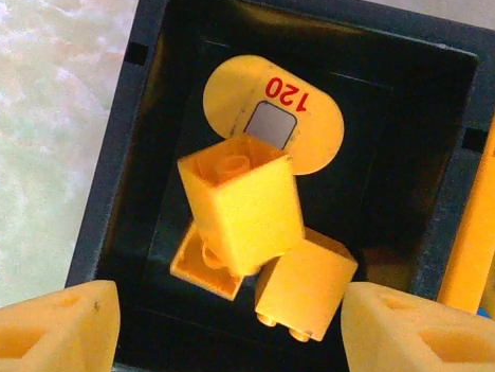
The along-axis distance from the fingertips to the orange bin at column 479, row 210 works out to 4 centimeters.
The approach-axis offset between the TCP and the black bin at column 114, row 199 is 4 centimeters.
Distance from the claw tips to the round yellow label at column 231, row 88 is estimated at 10 centimeters.
To grasp the orange bin at column 479, row 210, the jaws have to slide right.
